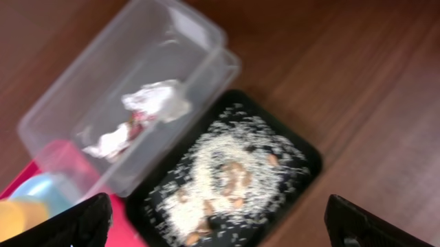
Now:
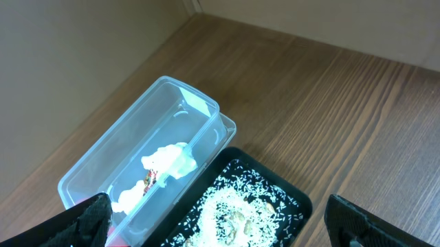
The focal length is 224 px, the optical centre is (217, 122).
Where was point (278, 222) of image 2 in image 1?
[279, 175]
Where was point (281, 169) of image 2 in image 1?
[288, 118]
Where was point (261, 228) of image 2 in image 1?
[261, 180]
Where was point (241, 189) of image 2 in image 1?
[241, 138]
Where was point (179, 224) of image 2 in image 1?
[169, 172]
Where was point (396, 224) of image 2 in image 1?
[404, 183]
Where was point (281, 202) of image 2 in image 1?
[285, 154]
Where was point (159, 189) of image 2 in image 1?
[148, 136]
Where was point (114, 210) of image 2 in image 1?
[94, 155]
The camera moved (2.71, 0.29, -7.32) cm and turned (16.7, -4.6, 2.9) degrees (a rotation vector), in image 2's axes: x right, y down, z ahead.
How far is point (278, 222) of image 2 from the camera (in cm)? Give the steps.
Same point in image 1: (279, 175)
Lens distortion: small
With the camera's turn undone = (279, 175) rotated by (-16.7, 4.6, -2.9) degrees = (313, 250)
Disparity in x = 313 - 278 = 35 px
Pixels from centre = 313 - 217 = 96 px
Depth = (focal length * move right - pixels from centre * move ahead) / disparity = (224 * 2.71 - 96 * (-7.32)) / 35 = (607.04 - (-702.72)) / 35 = 1309.76 / 35 = 37.4 cm
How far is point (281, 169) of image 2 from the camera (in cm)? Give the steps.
Same point in image 1: (288, 118)
Lens distortion: small
With the camera's turn undone = (288, 118) rotated by (-16.7, 4.6, -2.9) degrees = (313, 181)
Disparity in x = 313 - 281 = 32 px
Pixels from centre = 313 - 217 = 96 px
Depth = (focal length * move right - pixels from centre * move ahead) / disparity = (224 * 2.71 - 96 * (-7.32)) / 32 = (607.04 - (-702.72)) / 32 = 1309.76 / 32 = 40.9 cm
